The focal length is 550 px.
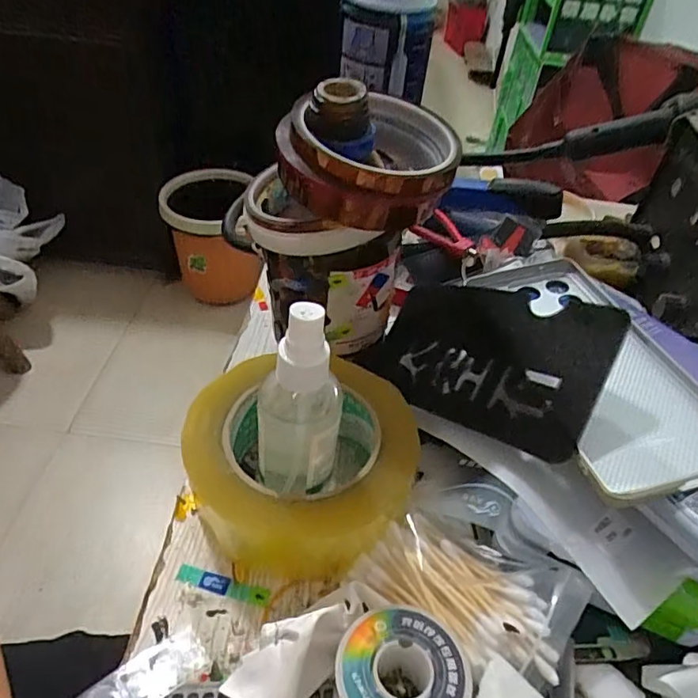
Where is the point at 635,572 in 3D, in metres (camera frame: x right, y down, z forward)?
(0.130, 0.101, 0.248)

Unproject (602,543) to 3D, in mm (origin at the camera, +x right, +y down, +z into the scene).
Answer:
(118, 90, 255)

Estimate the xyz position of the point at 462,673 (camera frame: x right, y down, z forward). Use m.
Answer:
(0.046, 0.131, 0.221)

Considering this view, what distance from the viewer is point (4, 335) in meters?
1.196

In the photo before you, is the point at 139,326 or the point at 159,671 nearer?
the point at 159,671

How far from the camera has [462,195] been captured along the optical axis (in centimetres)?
51.2

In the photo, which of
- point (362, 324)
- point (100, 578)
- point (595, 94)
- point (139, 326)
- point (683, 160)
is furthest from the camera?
point (139, 326)

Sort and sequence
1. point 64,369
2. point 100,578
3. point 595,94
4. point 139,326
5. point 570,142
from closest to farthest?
point 570,142, point 595,94, point 100,578, point 64,369, point 139,326

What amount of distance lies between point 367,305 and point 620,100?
2.010ft

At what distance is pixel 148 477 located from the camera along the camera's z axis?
1042 millimetres

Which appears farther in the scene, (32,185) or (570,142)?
(32,185)

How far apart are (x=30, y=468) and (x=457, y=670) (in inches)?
42.11

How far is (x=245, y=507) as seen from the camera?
27.3cm

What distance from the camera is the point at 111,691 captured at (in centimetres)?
23.5

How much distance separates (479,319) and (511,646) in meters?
0.168

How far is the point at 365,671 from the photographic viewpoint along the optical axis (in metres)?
0.221

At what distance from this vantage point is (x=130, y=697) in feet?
0.770

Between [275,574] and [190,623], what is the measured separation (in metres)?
0.045

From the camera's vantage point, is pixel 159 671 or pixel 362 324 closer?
pixel 159 671

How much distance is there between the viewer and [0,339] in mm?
1195

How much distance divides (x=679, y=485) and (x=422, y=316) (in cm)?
17.9

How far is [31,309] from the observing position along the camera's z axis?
1.327 meters

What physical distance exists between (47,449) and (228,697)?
1.032m
